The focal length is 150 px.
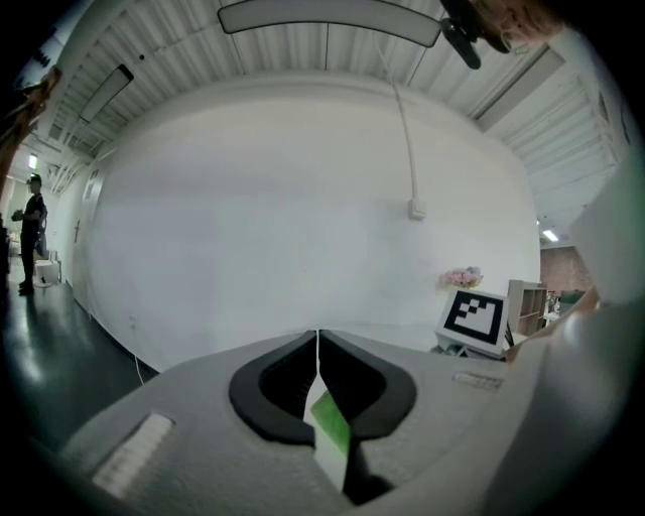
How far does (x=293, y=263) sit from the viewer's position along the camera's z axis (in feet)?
2.193

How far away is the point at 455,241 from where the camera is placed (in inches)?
27.32

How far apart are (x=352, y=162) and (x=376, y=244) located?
1.438ft

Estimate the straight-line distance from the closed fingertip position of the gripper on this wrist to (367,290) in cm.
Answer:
60.7

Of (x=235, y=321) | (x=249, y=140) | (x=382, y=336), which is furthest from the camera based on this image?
(x=249, y=140)

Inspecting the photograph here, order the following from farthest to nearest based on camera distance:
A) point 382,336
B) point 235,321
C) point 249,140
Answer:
point 249,140 > point 235,321 > point 382,336

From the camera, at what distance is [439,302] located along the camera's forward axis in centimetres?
67.0

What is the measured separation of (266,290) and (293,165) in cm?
62.3

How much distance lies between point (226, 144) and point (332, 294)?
1030mm

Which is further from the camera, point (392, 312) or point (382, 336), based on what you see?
point (392, 312)

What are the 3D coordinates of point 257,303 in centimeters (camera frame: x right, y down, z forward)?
(-27.8, 22.1, 65.3)

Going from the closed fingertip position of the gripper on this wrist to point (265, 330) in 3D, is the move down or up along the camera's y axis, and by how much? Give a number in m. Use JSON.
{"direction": "down", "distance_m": 0.292}

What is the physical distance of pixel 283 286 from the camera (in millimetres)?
661

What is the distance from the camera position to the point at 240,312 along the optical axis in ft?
2.124

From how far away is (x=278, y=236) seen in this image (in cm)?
67.5

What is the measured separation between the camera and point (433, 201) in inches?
27.73

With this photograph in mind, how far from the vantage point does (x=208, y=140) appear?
0.703 metres

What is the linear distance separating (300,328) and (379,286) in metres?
0.406

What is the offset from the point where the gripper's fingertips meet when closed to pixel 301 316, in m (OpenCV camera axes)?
(-0.082, 0.222, 0.543)

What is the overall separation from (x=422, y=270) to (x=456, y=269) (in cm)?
17.5

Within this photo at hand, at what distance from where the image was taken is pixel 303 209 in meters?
0.685

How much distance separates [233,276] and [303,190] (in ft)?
1.720

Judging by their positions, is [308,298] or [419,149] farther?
[419,149]

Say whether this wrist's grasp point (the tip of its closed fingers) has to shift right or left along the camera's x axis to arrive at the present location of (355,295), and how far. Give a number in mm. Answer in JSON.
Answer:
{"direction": "right", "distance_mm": 158}

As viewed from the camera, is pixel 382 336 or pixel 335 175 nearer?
pixel 382 336

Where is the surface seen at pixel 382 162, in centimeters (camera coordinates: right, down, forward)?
(34.4, -50.0, 71.0)

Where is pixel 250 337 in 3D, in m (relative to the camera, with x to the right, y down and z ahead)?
(-0.323, 0.389, 0.640)
